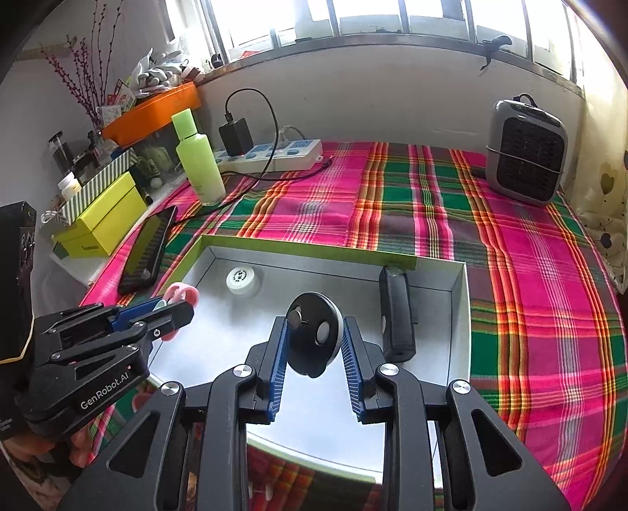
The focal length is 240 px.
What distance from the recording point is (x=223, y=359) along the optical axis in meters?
0.173

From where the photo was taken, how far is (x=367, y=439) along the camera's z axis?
0.385 ft

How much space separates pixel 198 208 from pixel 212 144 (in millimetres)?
358

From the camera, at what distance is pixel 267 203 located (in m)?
0.304

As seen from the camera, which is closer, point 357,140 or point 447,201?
point 447,201

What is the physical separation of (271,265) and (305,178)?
17.3 centimetres

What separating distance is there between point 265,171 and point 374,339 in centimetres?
29.3

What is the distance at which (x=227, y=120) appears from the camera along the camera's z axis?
0.370 meters

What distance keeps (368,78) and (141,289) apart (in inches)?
21.04

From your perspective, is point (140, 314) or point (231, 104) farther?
point (231, 104)

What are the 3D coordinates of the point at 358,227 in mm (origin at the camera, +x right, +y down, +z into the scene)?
(48, -37, 241)

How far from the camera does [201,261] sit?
0.233 meters

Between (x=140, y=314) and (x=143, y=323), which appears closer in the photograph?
(x=143, y=323)

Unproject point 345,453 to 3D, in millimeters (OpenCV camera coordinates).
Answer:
(21, 115, 113)

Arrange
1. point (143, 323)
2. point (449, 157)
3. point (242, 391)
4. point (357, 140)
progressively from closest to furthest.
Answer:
1. point (242, 391)
2. point (143, 323)
3. point (449, 157)
4. point (357, 140)

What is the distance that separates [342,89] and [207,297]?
46.7 centimetres

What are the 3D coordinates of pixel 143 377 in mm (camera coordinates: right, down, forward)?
(-90, 60, 95)

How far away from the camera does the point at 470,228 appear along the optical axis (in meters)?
0.216

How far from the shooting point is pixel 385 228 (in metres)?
0.233

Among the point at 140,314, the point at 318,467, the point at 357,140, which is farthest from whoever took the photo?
the point at 357,140

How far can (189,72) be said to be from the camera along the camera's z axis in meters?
0.382

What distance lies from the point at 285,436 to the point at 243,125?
0.454 metres

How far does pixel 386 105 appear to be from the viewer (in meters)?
0.402
